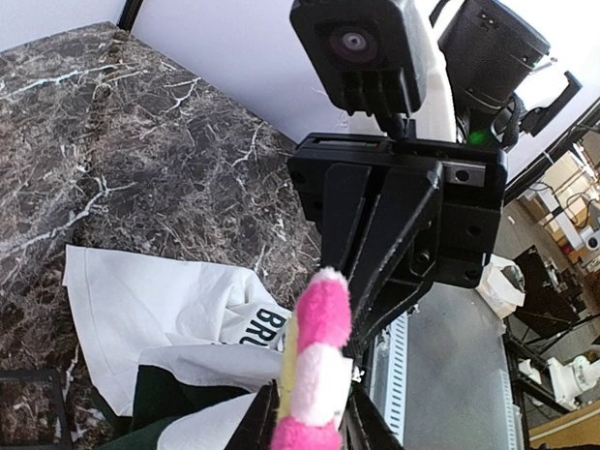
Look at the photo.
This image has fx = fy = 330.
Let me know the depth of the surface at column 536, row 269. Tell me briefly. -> About 2.999m.
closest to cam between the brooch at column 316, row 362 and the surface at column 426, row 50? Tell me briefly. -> The brooch at column 316, row 362, I think.
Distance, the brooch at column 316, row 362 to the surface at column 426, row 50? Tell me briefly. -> My estimate is 0.102m.
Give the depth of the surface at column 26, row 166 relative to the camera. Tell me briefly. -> 0.302m.
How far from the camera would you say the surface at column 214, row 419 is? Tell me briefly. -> Around 0.133m.
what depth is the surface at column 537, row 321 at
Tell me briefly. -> Depth: 2.900m.
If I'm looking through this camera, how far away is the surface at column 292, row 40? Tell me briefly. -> Depth: 0.628m.
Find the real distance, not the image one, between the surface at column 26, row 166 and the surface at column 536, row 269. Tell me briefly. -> Around 4.024m, point to point.
